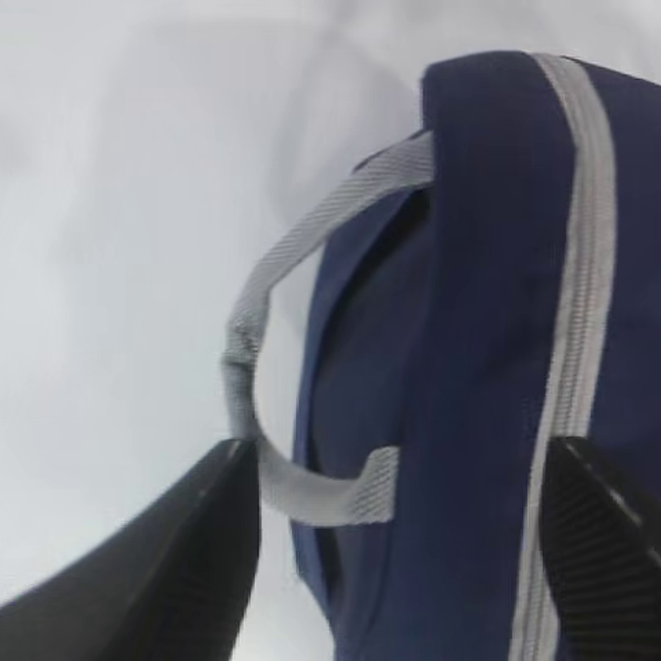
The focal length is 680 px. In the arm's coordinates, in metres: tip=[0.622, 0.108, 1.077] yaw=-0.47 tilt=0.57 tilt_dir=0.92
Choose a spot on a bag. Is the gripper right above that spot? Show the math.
Bag: pixel (632, 198)
Where the gripper would land: (371, 471)
Offset right in the image ~ 0.082 m
Offset up in the image ~ 0.084 m
Image right, in the arm's axes = (cos(yaw), sin(yaw)) = (cos(-0.47), sin(-0.47)) = (0.892, -0.453)
Image up, in the arm's axes = (-sin(yaw), cos(yaw)) = (0.453, 0.892)
Move = offset right * image right + offset up * image up = 0.082 * (0.892, -0.453) + 0.084 * (0.453, 0.892) = (0.111, 0.038) m
Target = tip + move = (0.622, 0.108) + (0.111, 0.038) = (0.733, 0.146) m
Length of the move = sqrt(0.111**2 + 0.038**2) = 0.117 m
Lined up (within 0.02 m)? 0.117 >= 0.02, so no
